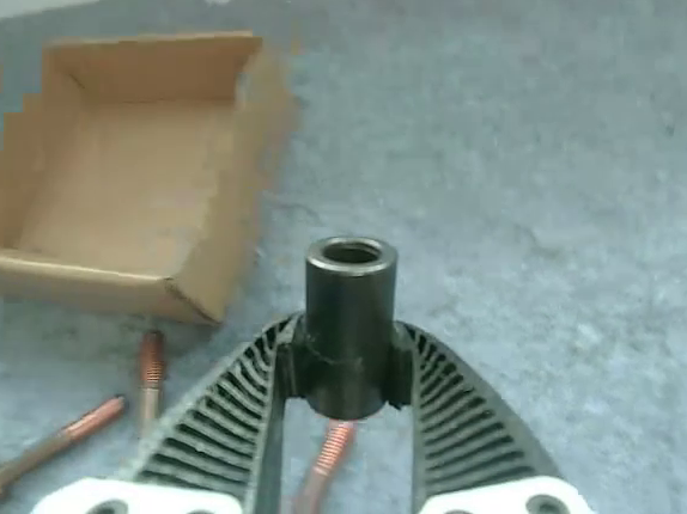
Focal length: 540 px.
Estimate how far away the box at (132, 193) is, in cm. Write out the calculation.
Physical size ≈ 15.6 cm
Edge pixels: (118, 310), (151, 37)
Apparent size = √((151 - 118)² + (310 - 37)²) = 275 px
Distance = focal length · physical size / apparent size = 540 · 15.6 / 275 = 30.6 cm
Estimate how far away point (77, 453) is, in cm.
25.1
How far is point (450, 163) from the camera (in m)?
0.286
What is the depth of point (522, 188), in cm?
27.0
